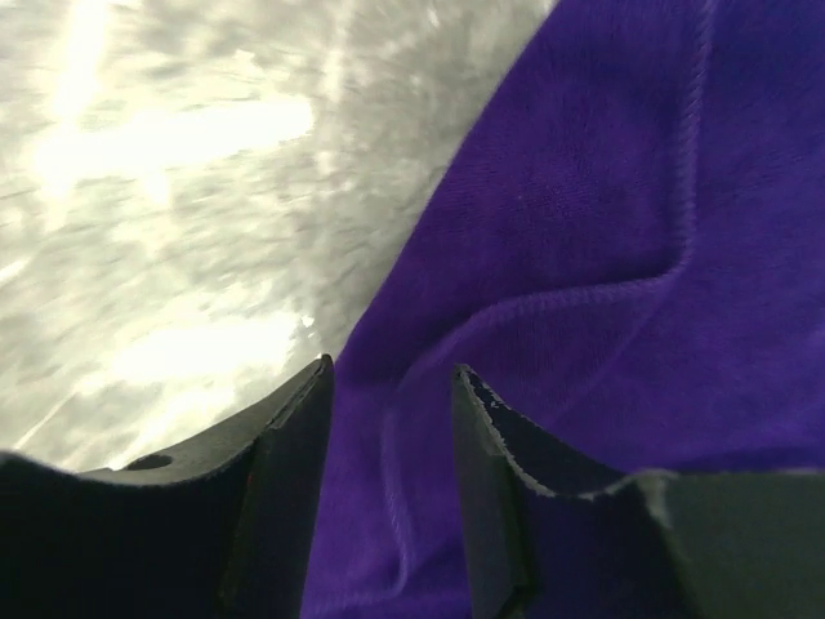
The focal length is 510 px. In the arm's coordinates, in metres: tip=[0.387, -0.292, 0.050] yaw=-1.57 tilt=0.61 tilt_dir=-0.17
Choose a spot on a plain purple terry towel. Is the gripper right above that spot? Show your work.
Plain purple terry towel: pixel (614, 252)
Spot straight below the gripper: (386, 347)
Gap right in the image ≈ 0.077 m
Gap up in the image ≈ 0.032 m
Image right, in the arm's axes = (cos(yaw), sin(yaw)) = (cos(-1.57), sin(-1.57)) = (0.001, -1.000)
Image up, in the arm's axes = (-sin(yaw), cos(yaw)) = (1.000, 0.001)
Move = gap right * image right + gap up * image up = 0.077 * (0.001, -1.000) + 0.032 * (1.000, 0.001) = (0.032, -0.077) m
Goal = tip + move = (0.387, -0.292) + (0.032, -0.077) = (0.419, -0.369) m
Distance to move = sqrt(0.032^2 + (-0.077)^2) = 0.083 m
Lined up (within 0.02 m)? 0.083 >= 0.02, so no
